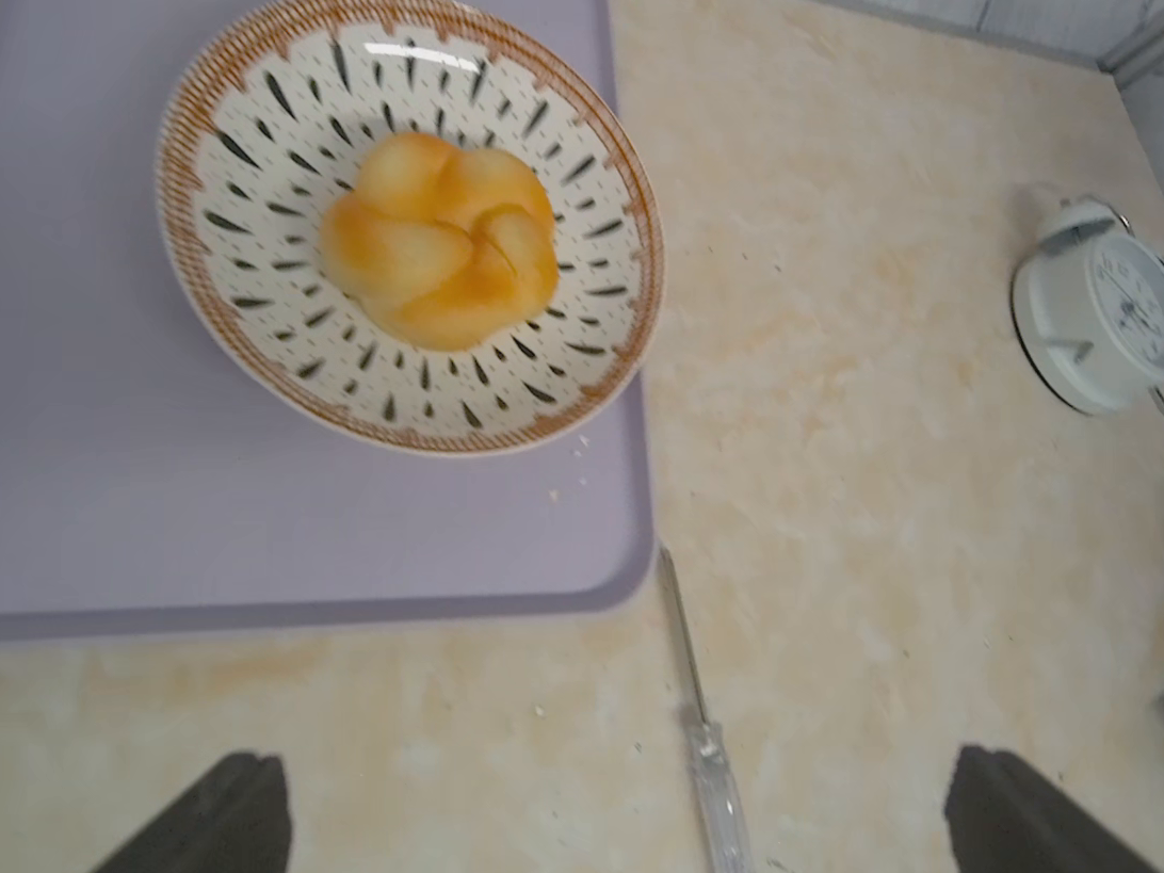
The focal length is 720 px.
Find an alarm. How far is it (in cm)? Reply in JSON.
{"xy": [1099, 309], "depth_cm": 46.6}
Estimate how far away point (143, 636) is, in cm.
22.9
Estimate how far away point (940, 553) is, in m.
0.401
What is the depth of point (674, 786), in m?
0.297
